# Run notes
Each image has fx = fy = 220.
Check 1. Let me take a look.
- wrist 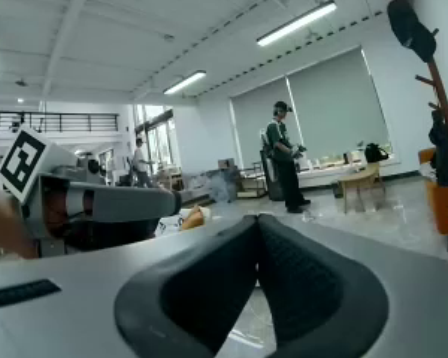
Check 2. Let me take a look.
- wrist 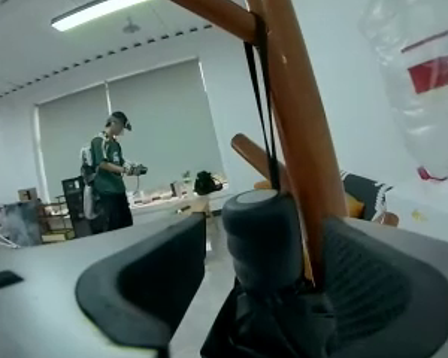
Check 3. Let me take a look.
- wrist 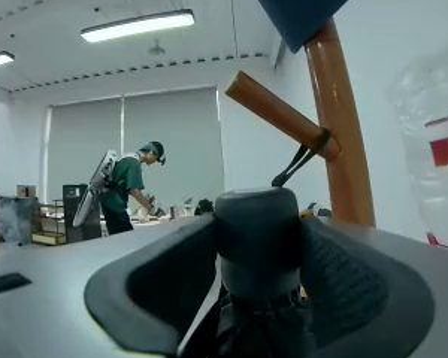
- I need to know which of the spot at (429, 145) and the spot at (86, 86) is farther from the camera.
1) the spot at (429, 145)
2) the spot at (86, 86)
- 2) the spot at (86, 86)
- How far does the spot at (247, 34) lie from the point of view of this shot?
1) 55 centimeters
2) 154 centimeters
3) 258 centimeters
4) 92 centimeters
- 3) 258 centimeters
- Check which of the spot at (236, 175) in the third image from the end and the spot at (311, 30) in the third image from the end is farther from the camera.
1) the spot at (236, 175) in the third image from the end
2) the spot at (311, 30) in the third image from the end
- 1) the spot at (236, 175) in the third image from the end
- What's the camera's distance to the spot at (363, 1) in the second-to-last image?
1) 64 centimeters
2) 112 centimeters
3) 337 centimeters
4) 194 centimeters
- 1) 64 centimeters
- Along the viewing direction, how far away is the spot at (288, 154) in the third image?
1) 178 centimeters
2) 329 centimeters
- 2) 329 centimeters
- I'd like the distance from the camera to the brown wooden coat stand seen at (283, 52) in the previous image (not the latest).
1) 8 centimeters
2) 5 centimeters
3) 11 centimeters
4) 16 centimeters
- 3) 11 centimeters
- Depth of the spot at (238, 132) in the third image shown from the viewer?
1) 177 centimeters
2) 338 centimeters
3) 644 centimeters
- 2) 338 centimeters
